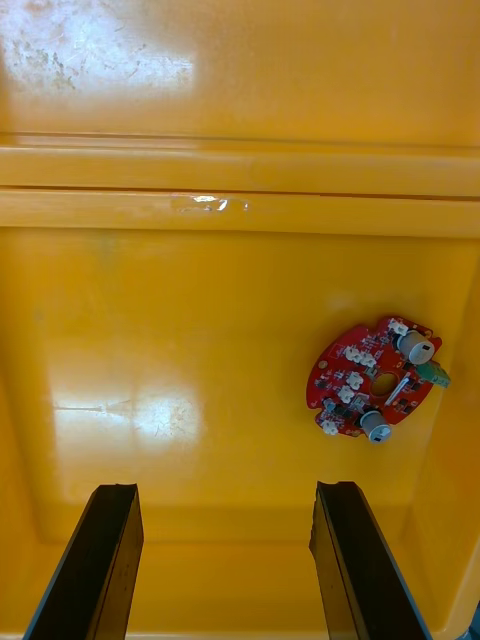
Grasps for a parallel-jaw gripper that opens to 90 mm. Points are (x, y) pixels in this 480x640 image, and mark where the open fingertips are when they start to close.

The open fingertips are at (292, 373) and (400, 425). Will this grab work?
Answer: Yes

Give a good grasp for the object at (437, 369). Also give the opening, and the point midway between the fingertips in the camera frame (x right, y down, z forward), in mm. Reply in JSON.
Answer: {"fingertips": [[298, 362], [400, 423]], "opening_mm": 90, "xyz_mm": [81, 57, 263]}

